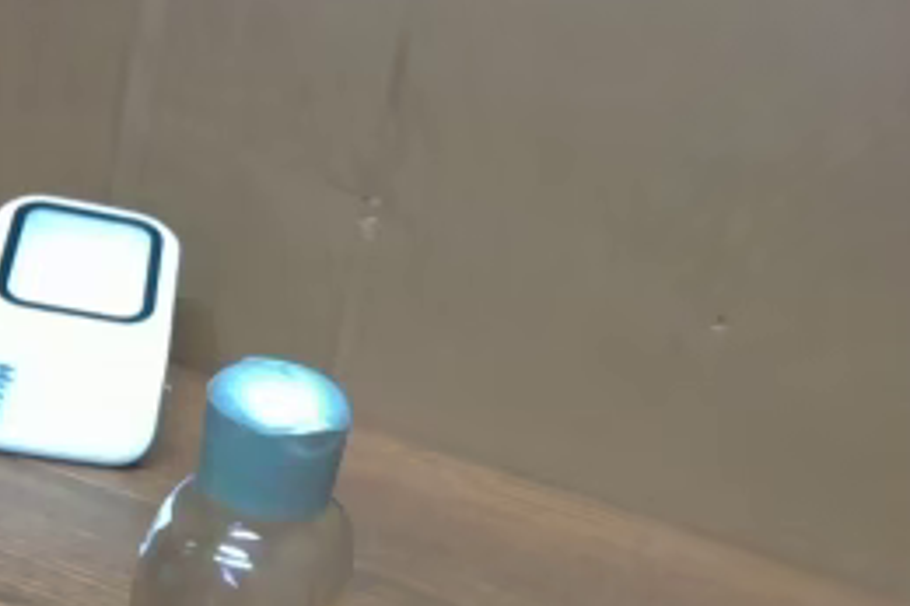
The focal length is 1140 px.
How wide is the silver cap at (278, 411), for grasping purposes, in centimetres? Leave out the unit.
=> 3
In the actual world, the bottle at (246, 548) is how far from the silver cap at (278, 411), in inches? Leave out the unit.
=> 1
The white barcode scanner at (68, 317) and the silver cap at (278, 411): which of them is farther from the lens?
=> white barcode scanner
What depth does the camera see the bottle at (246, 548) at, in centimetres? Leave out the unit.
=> 24
